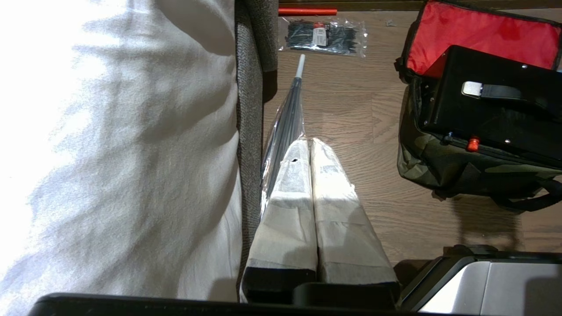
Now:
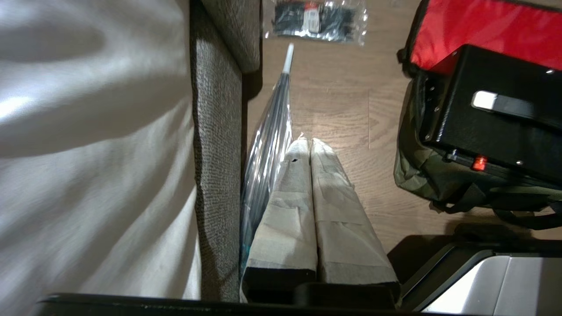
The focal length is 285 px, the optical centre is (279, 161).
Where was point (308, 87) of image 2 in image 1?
[318, 90]
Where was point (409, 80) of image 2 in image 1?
[406, 85]
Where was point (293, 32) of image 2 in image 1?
[304, 46]
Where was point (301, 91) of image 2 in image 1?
[311, 94]
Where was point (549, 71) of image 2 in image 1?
[524, 66]
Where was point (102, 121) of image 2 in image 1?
[197, 31]
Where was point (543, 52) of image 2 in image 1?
[518, 59]
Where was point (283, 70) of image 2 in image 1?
[296, 76]
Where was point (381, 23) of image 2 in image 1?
[379, 39]
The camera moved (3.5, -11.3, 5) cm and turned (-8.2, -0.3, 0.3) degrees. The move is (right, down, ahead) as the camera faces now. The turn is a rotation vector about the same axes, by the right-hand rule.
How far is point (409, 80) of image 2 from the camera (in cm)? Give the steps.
In image 1: (406, 85)
Lens distortion: small
With the camera's turn undone = (406, 85) rotated by (8.2, 0.3, -0.3) degrees = (414, 38)
Parallax in y = 38 - 80 = -42 px
Pixels from centre = 38 - 161 = -123 px
Depth = (focal length * move down - pixels from centre * move ahead) / parallax = (285 * (-11.3) - (-123) * 5) / (-42) = (-3220.5 - (-615)) / (-42) = -2605.5 / (-42) = 62.0 cm
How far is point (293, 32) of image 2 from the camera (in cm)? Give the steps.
In image 1: (304, 46)
Lens distortion: small
With the camera's turn undone = (304, 46) rotated by (8.2, 0.3, -0.3) degrees = (307, -5)
Parallax in y = -5 - 32 = -37 px
Pixels from centre = -5 - 161 = -166 px
Depth = (focal length * move down - pixels from centre * move ahead) / parallax = (285 * (-11.3) - (-166) * 5) / (-37) = (-3220.5 - (-830)) / (-37) = -2390.5 / (-37) = 64.6 cm
